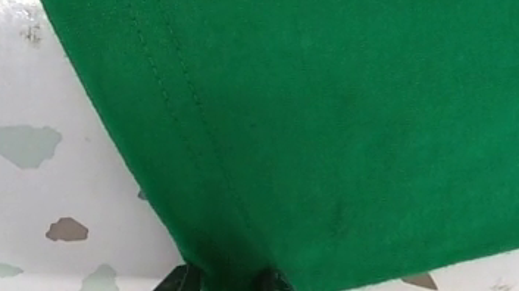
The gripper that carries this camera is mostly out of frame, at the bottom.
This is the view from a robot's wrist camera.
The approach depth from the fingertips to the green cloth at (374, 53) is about 0.020 metres.
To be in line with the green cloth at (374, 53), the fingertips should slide 0.032 metres right.
